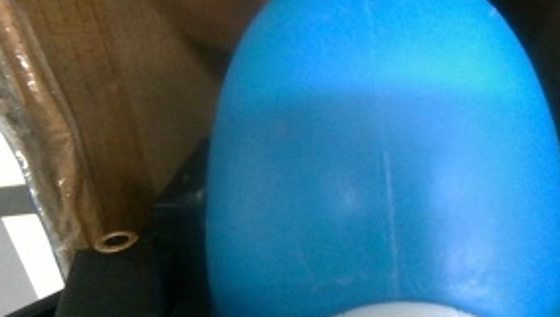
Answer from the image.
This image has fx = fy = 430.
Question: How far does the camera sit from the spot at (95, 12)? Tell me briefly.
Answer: That's 3.1 in.

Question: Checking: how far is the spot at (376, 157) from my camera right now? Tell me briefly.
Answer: Approximately 2.5 in.

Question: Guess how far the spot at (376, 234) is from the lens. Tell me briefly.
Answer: Depth: 2.5 in.

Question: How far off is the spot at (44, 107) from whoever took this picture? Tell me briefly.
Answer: Estimated at 2.6 in.

